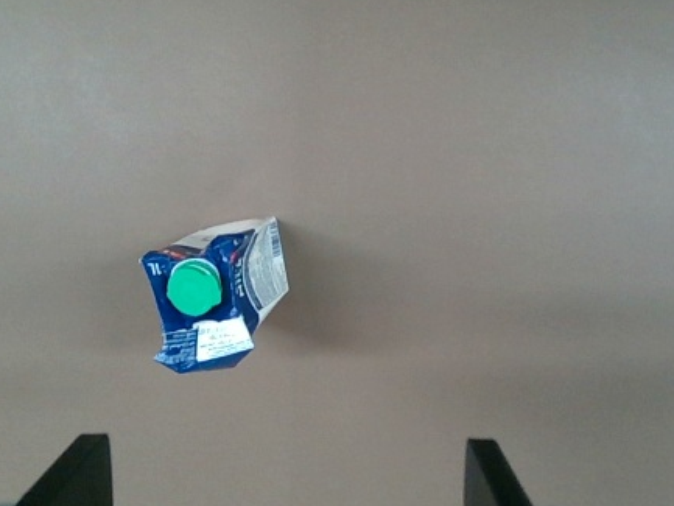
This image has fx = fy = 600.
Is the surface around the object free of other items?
Yes, no other items are resting on the surface.
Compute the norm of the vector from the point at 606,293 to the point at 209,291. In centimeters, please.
Around 37.6 centimeters.
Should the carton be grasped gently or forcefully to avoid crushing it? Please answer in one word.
Gently
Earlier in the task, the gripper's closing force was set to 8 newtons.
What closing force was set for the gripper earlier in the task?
8 newtons
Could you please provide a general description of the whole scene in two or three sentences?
A blue and white carton with a green screw cap is seen from above on a plain, greyish-beige surface. Two dark gripper fingers are visible at the bottom edge of the photo, and the rest of the surface is empty.
